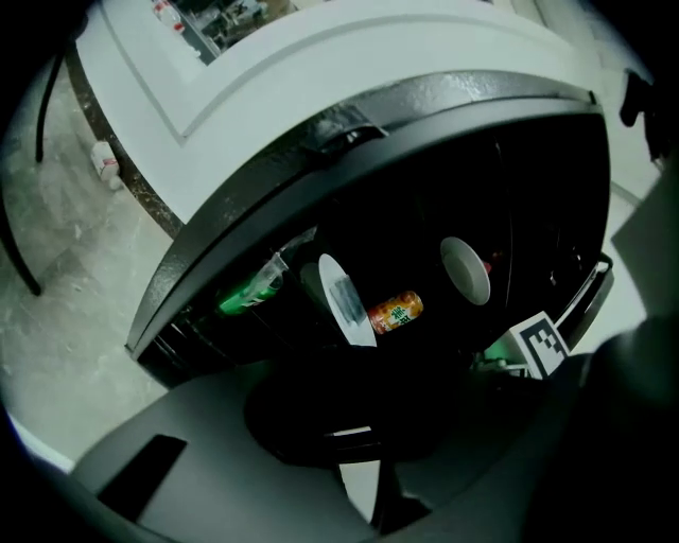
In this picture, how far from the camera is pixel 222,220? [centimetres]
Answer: 6.1 cm.
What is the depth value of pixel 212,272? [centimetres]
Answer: 7.4 cm.
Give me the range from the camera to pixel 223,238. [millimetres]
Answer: 66 mm.
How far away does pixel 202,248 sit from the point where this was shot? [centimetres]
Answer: 6.7 cm.
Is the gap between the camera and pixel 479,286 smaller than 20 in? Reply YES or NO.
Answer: YES.
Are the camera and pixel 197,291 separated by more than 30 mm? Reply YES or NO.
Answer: YES.
